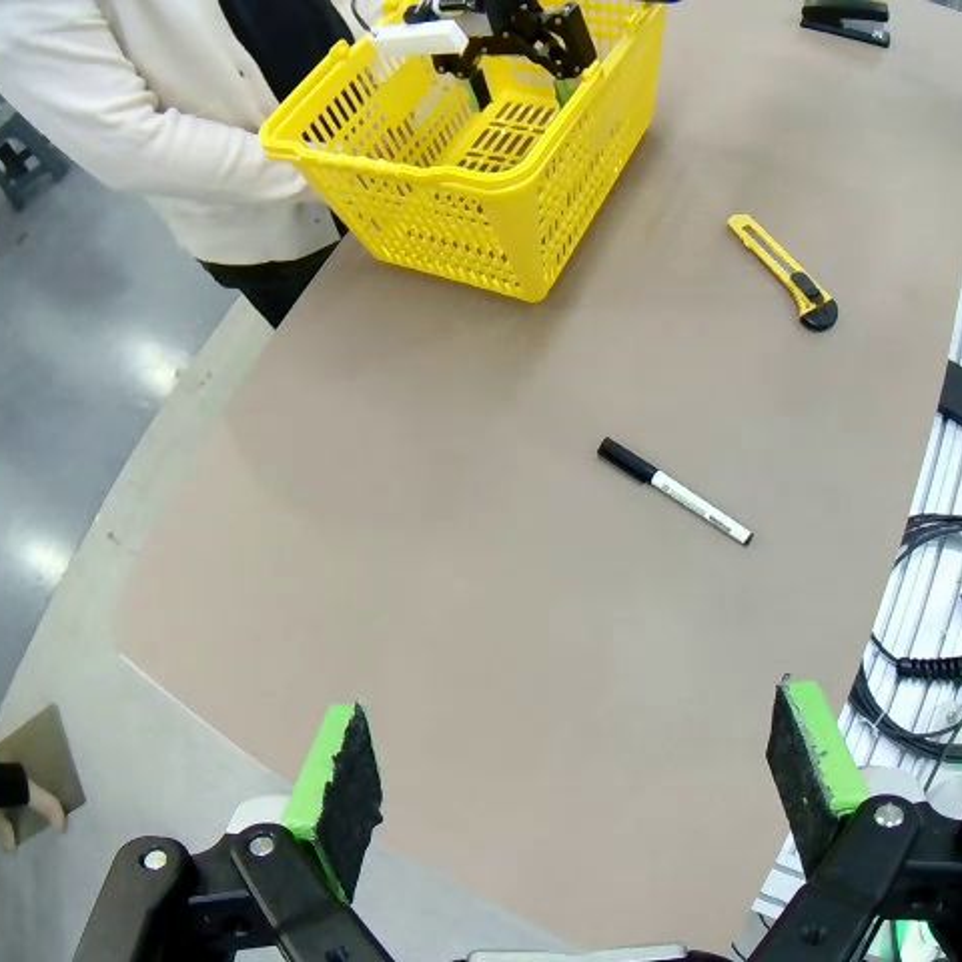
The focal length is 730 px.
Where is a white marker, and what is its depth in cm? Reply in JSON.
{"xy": [644, 471], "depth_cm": 54.9}
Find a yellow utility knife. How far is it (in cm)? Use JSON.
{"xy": [818, 311], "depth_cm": 57.9}
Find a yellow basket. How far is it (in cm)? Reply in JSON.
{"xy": [484, 199], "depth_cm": 46.7}
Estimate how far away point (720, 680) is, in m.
0.488
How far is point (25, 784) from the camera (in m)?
1.333
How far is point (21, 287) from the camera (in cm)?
223.1
